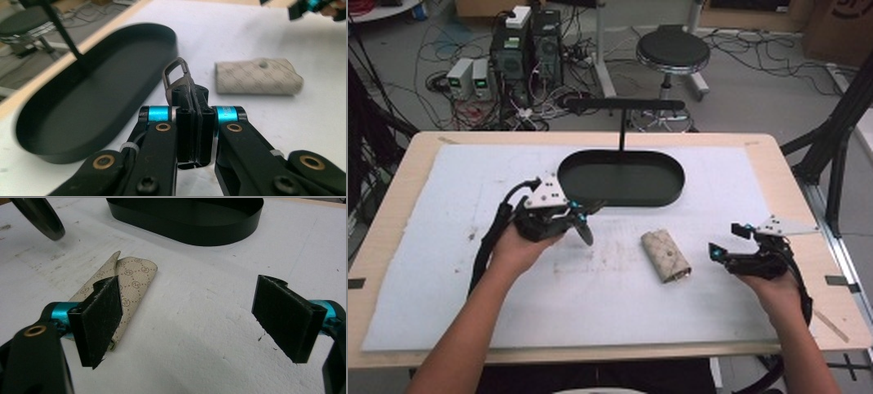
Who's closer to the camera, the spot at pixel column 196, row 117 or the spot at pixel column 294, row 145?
spot at pixel column 196, row 117
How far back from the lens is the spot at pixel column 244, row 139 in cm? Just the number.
6.7
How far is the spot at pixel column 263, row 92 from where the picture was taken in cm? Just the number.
23.7
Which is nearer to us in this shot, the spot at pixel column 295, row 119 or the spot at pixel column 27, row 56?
spot at pixel column 295, row 119
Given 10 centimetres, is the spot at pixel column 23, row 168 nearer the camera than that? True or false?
False.
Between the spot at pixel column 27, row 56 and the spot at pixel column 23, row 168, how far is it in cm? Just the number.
198.7
